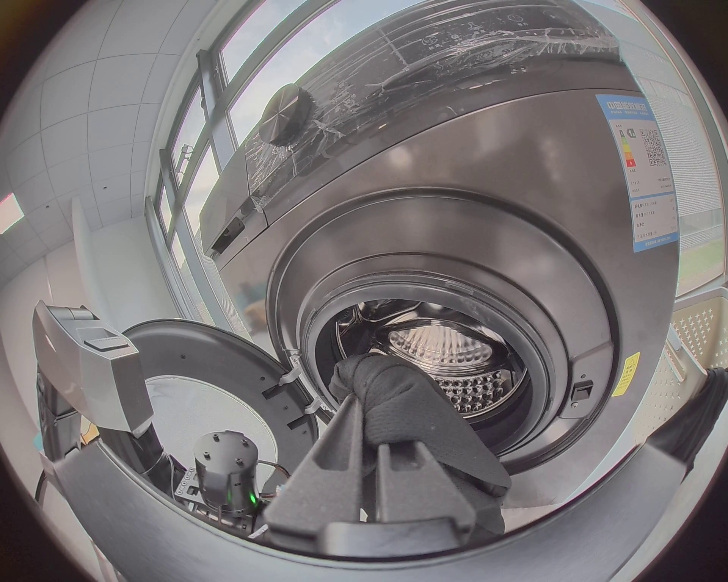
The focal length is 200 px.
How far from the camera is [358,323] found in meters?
0.601

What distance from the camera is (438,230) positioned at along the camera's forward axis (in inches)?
5.37

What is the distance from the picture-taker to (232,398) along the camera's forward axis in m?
0.254

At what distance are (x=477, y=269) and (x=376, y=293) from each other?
0.088m

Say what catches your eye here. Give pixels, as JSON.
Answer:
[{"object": "cloth", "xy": [402, 402]}]

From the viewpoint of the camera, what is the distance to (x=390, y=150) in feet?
0.393

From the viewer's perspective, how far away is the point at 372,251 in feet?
0.559

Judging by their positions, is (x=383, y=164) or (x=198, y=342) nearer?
(x=383, y=164)

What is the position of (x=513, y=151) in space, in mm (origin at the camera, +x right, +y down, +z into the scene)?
(92, -86, 87)

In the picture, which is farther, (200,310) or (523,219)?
(200,310)

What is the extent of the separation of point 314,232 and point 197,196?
6.951ft

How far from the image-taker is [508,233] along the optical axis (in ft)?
0.371

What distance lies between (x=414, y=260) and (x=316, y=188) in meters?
0.105

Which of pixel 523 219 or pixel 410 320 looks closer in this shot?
pixel 523 219

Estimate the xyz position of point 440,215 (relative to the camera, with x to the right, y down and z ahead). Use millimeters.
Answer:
(54, -54, 130)

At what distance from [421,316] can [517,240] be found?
408 mm

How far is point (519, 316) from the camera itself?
13.1 centimetres

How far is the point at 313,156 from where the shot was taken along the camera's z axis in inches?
5.61
